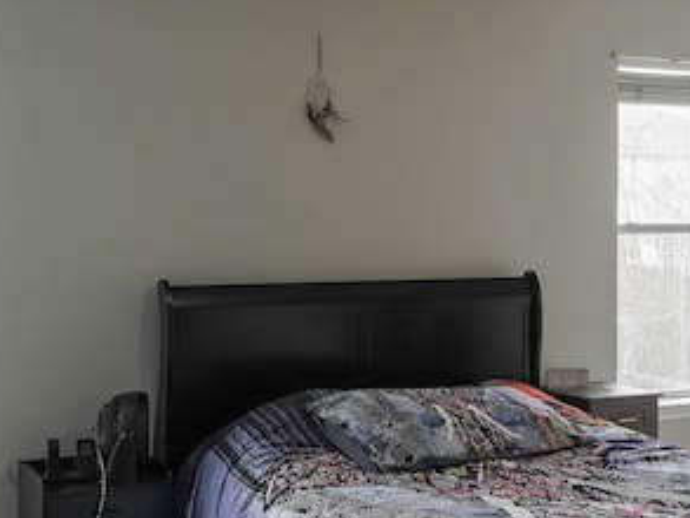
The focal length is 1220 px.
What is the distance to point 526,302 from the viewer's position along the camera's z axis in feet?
15.7

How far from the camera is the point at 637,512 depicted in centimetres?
316

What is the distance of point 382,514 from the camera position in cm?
314

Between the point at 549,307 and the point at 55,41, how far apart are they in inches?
88.5

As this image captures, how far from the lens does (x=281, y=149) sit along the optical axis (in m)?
4.33

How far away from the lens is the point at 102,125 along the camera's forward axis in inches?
157

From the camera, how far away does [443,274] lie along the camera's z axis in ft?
15.4

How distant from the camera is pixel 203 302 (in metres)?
4.05

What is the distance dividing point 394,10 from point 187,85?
2.94ft

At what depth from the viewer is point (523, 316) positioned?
15.6 ft

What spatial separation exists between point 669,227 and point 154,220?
2.38m

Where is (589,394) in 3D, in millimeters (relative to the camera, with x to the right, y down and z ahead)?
(919, 508, 4694)

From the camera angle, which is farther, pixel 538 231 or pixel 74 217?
pixel 538 231

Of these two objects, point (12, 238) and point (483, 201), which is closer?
point (12, 238)

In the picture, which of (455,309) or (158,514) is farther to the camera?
(455,309)

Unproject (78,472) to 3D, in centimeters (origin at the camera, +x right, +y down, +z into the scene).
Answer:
(-81, 65, 370)

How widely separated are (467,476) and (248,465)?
2.12 feet

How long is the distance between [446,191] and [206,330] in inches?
46.0

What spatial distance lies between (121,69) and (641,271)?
2.47 metres

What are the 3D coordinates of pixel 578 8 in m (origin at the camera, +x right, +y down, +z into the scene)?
(0.94, -1.02, 4.98)

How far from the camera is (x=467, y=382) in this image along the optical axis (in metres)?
4.58
